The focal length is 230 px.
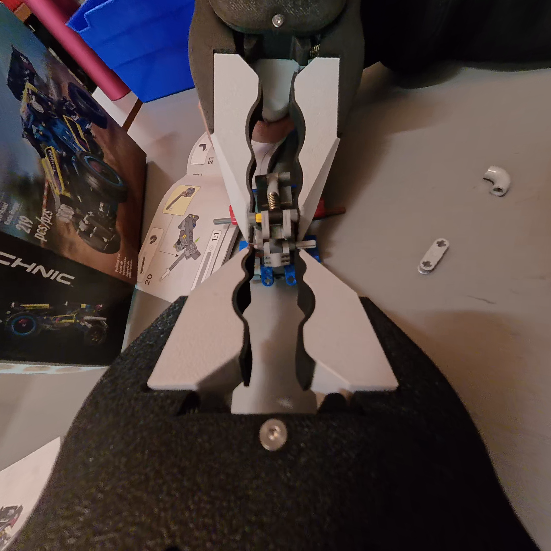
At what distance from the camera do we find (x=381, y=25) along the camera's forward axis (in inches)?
6.94

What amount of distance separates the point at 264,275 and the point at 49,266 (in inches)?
5.54

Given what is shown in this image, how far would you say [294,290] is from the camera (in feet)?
0.545

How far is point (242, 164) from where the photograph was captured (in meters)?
0.132

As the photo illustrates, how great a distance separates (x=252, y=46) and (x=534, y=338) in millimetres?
210

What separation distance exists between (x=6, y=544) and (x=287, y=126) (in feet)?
1.168

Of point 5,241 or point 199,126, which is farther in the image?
point 199,126

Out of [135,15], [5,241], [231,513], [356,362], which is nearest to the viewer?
[231,513]

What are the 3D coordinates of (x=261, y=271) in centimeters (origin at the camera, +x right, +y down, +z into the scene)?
(-0.9, -0.3, 15.2)

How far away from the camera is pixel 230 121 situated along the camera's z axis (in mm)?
129

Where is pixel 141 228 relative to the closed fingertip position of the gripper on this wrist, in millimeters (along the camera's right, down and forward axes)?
(-144, -36, 95)

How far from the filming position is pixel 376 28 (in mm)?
179

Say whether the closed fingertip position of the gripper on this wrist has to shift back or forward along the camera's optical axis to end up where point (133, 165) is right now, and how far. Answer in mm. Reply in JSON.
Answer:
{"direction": "forward", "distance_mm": 109}

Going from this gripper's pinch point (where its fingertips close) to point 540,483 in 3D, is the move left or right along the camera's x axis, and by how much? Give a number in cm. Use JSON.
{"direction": "right", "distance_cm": 11.1}

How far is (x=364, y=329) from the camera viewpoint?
0.081 meters

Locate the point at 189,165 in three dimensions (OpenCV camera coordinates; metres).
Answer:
(-0.095, -0.121, 0.255)

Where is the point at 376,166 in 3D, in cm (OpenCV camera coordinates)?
(8.1, -8.7, 18.5)

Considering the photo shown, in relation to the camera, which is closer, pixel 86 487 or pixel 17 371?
pixel 86 487

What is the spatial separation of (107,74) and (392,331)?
55.5cm

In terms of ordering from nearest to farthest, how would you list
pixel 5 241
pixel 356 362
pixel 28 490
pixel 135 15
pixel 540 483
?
pixel 356 362, pixel 540 483, pixel 5 241, pixel 28 490, pixel 135 15

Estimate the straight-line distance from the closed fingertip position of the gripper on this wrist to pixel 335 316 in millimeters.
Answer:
76

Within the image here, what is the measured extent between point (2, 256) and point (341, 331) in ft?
0.613

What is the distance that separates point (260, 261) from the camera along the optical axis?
0.150 m

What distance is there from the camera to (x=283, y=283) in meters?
0.171

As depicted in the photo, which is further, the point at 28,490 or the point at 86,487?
the point at 28,490

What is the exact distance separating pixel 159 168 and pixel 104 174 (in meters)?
0.077

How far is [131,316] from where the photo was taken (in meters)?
0.205
